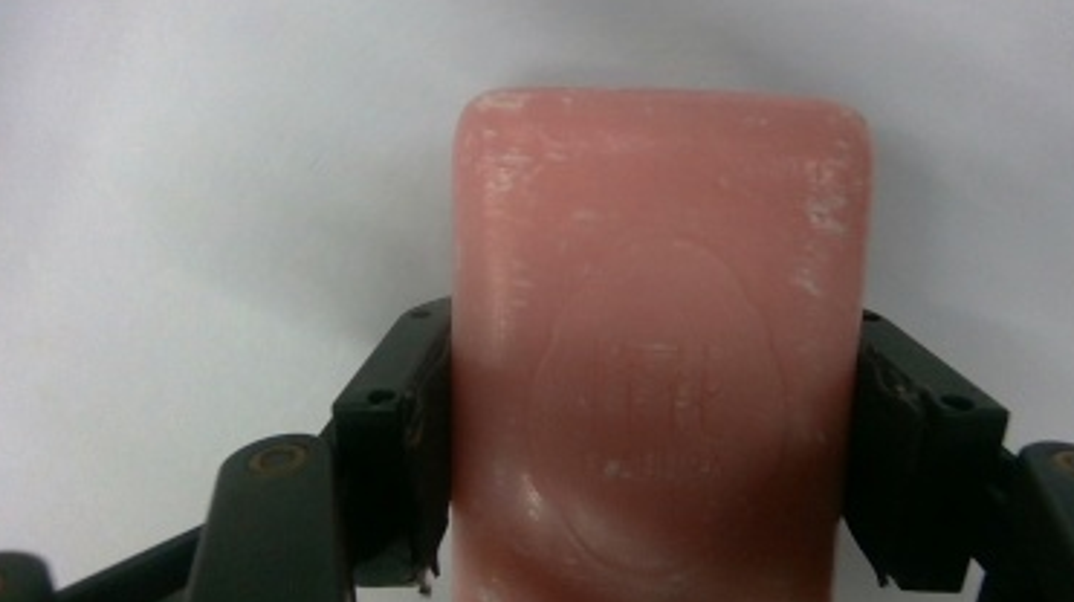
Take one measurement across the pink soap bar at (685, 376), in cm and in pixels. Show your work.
Real size ~ 4.5 cm
Opposite edges: (455, 372), (851, 379)
Size in pixels = sqrt((851 - 455)**2 + (379 - 372)**2) = 396 px
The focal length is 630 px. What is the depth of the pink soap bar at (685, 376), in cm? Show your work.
Depth = focal length * real size / size in pixels = 630 * 4.5 / 396 = 7.2 cm
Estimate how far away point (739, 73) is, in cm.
10.5
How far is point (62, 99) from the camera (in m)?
0.100
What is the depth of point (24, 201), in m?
0.103
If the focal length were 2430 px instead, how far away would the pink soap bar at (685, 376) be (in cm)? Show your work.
Depth = focal length * real size / size in pixels = 2430 * 4.5 / 396 = 27.6 cm
